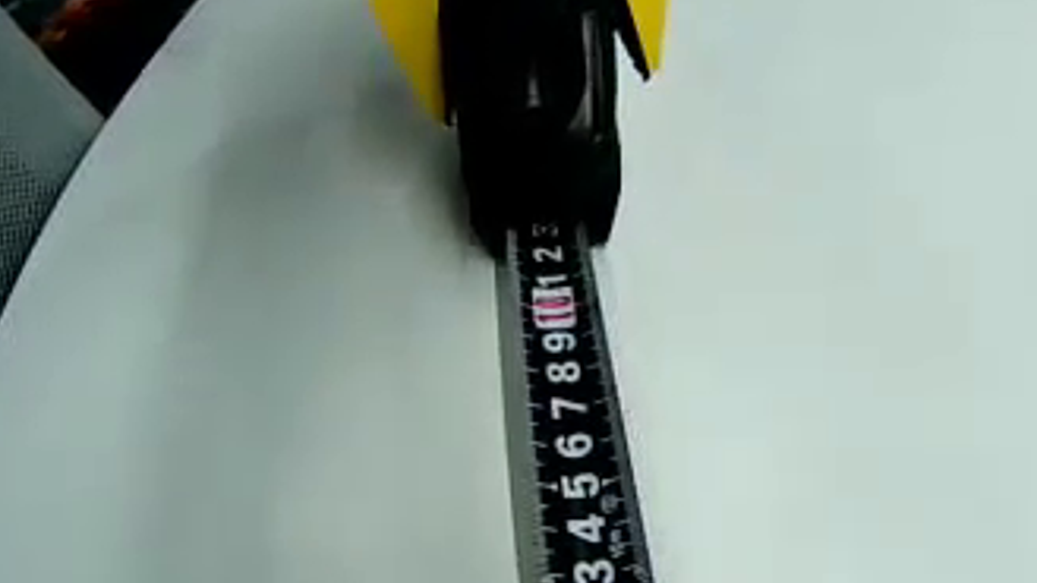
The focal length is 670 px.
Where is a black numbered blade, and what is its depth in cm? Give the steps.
Location: (587, 543)
Edge pixels: (532, 486), (628, 468)
Apparent size = √((628 − 532)² + (486 − 468)²) = 98 px
Physical size ≈ 2.1 cm
Depth = focal length × physical size ÷ apparent size = 670 × 2.1 ÷ 98 = 14.4 cm
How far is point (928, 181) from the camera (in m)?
0.22
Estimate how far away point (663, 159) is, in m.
0.22
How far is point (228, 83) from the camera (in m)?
0.27
